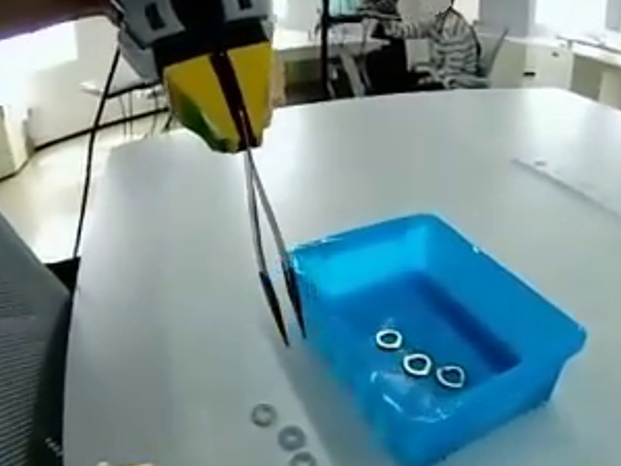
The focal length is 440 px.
Depth estimate for point (501, 406), please.
[a] 19.4 cm
[b] 38.9 cm
a
Depth to point (332, 135), please.
[a] 208.5 cm
[b] 70.3 cm
[c] 121.1 cm
b
camera to point (253, 375) distance pls
[a] 7.8 cm
[b] 27.3 cm
[c] 51.3 cm
[d] 14.6 cm
b
